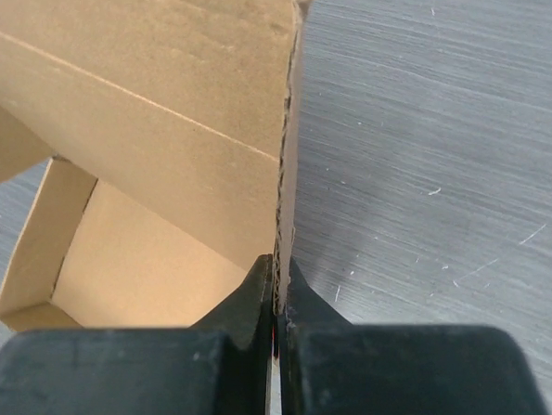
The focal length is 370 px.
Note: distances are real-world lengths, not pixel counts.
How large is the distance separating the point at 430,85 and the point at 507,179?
0.385 ft

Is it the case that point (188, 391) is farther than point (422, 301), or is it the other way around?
point (422, 301)

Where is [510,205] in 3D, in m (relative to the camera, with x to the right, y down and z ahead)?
(0.218, -0.002, 0.333)

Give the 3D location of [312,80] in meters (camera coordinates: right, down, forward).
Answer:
(0.039, -0.137, 0.395)

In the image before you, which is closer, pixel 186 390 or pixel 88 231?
pixel 186 390

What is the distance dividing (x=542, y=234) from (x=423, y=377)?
1.219ft

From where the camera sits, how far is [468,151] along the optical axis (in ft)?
1.144

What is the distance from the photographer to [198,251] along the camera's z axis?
1.253 ft

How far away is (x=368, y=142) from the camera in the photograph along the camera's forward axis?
0.372 meters

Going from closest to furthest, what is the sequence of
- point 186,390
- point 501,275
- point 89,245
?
point 186,390 → point 501,275 → point 89,245

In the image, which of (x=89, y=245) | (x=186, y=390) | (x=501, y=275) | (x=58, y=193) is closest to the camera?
(x=186, y=390)

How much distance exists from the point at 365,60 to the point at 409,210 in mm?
164

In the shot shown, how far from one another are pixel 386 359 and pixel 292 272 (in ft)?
0.294

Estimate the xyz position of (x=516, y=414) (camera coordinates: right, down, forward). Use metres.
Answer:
(0.020, 0.017, 0.029)

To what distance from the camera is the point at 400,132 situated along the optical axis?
36.6cm

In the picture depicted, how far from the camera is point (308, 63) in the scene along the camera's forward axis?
399 mm

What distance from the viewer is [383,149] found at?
367 mm

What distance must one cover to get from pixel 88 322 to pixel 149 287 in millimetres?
85

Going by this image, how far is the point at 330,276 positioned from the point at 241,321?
0.290 meters

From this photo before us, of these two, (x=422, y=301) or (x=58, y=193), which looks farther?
(x=58, y=193)

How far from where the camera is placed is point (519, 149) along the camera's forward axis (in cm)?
33.9

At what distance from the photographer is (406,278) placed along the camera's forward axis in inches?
13.57

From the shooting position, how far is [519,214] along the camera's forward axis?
0.331 metres
